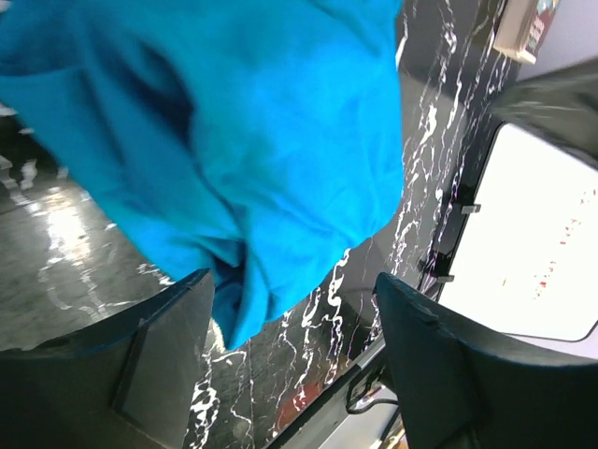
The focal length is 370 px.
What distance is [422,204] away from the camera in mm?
476

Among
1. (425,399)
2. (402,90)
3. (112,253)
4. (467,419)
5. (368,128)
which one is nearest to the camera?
(467,419)

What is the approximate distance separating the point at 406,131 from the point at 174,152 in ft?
0.914

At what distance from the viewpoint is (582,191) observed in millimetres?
534

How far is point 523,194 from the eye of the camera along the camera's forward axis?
55.2 centimetres

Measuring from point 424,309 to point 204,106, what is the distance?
0.315 feet

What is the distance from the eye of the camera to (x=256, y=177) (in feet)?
0.497

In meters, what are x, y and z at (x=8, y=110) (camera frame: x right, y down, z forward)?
(-0.107, -0.043, 0.132)

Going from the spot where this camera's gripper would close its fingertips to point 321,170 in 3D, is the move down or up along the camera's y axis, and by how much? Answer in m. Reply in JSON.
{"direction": "up", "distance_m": 0.048}

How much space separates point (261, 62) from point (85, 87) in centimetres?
6.2

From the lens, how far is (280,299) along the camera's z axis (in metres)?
0.204

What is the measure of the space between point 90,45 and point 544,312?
0.786 metres

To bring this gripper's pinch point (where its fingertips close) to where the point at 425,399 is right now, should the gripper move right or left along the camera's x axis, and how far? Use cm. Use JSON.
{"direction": "right", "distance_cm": 3.1}

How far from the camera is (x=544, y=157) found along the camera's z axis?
51.9 centimetres

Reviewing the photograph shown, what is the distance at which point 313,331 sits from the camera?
40.0cm

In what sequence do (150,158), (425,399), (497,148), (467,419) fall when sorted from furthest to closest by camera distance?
(497,148) > (150,158) > (425,399) > (467,419)

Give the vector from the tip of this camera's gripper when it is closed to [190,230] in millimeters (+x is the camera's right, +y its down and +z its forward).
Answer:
(-46, -18, 8)

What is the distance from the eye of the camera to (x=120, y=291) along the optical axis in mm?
199

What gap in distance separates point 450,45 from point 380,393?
22.95 inches

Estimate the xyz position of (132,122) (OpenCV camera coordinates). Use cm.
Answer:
(-5.8, -3.7, 12.5)

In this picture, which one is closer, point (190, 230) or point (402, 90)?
point (190, 230)

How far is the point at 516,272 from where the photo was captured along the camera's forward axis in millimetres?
628

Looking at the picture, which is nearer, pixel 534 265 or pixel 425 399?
pixel 425 399

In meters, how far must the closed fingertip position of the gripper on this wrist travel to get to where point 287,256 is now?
0.043

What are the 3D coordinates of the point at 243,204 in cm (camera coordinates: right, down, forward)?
(-2.4, -1.0, 15.6)

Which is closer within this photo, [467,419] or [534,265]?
[467,419]

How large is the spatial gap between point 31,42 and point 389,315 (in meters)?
0.154
